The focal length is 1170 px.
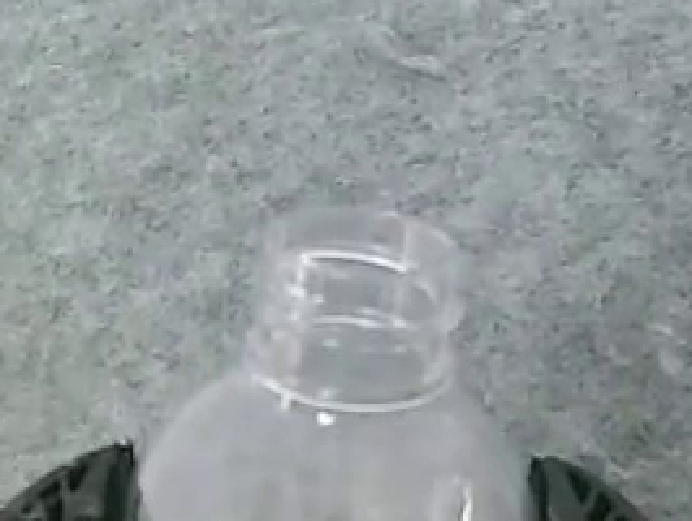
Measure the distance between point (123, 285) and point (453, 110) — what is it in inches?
3.68

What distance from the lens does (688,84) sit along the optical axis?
27.8 cm

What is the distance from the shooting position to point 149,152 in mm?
314

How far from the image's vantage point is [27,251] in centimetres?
30.8

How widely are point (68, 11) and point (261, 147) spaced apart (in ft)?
0.29

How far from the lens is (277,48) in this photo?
32.1 centimetres

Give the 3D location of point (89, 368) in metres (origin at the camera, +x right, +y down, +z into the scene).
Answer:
(-0.062, 0.026, 0.283)

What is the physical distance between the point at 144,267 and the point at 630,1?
0.454 ft

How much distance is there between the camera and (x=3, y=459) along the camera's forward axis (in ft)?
0.90

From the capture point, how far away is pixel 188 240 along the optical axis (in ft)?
0.97

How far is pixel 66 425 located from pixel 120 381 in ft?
0.05

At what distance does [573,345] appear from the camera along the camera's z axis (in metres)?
0.25

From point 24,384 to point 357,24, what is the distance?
0.421ft

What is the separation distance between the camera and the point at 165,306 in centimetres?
28.6

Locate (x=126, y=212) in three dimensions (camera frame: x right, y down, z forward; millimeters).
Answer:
(-57, -13, 306)

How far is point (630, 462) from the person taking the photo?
0.23 meters

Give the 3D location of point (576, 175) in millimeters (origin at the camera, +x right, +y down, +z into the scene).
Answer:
(53, -20, 274)

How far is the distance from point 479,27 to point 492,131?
0.03m
